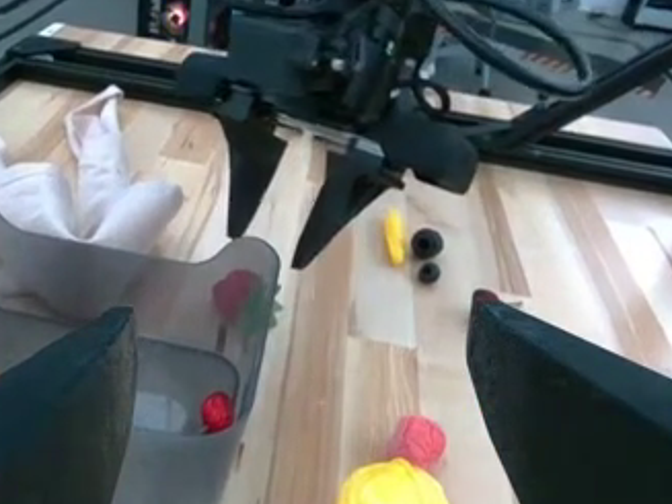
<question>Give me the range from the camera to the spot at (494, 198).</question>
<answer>62.5 centimeters</answer>
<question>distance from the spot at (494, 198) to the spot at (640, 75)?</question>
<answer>17.2 centimeters</answer>
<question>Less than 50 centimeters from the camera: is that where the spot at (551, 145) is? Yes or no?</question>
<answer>no</answer>
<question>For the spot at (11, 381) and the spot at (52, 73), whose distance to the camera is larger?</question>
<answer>the spot at (52, 73)</answer>
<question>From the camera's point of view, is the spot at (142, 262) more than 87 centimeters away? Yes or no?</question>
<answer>no</answer>
